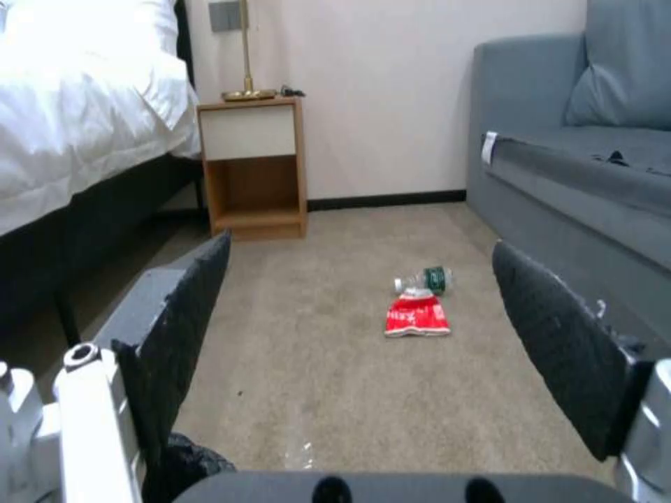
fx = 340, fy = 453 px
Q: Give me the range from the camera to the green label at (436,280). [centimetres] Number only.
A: 103.4
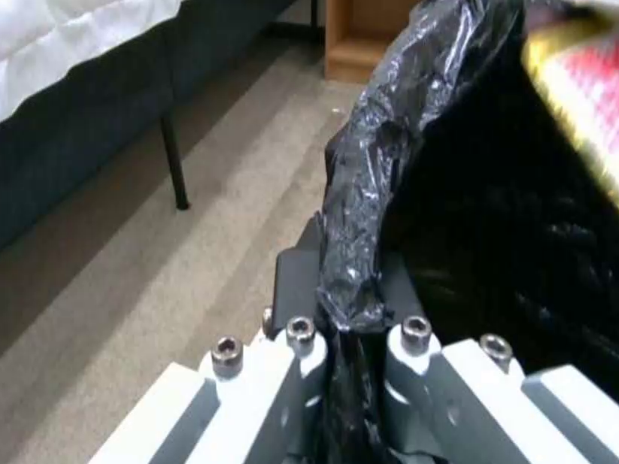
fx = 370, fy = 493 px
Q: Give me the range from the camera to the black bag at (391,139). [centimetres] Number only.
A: 11.0
